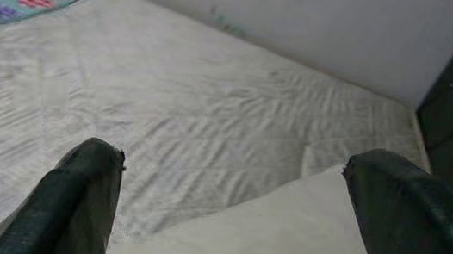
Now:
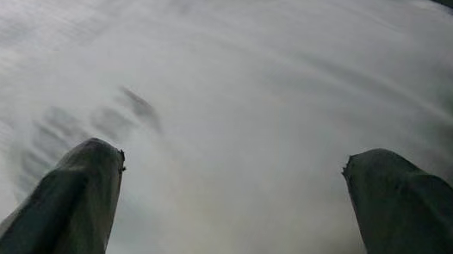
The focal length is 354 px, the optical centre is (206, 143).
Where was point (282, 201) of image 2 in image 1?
out of view
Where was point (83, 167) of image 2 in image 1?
on the gripper
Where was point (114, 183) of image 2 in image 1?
on the gripper
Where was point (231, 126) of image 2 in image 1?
out of view
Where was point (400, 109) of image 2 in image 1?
out of view
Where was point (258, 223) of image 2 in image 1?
out of view
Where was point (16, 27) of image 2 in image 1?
hidden
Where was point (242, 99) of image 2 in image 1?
out of view
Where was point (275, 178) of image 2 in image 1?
out of view
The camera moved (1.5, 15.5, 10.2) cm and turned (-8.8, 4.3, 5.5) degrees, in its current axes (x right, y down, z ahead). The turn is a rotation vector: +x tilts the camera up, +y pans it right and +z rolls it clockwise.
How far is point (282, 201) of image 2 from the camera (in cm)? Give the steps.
Same point in image 1: out of view, so can't triangulate
Estimated depth: about 17.3 cm
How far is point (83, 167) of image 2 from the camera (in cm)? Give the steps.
Same point in image 1: it moves with the camera, so can't triangulate
Estimated depth: about 7.8 cm
